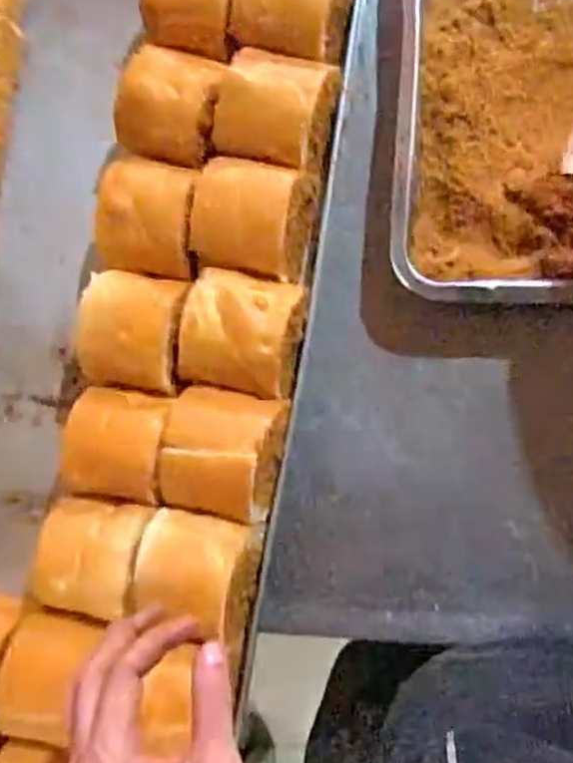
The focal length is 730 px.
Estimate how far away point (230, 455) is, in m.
0.492
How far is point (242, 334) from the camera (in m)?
0.506
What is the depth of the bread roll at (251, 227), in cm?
54.1
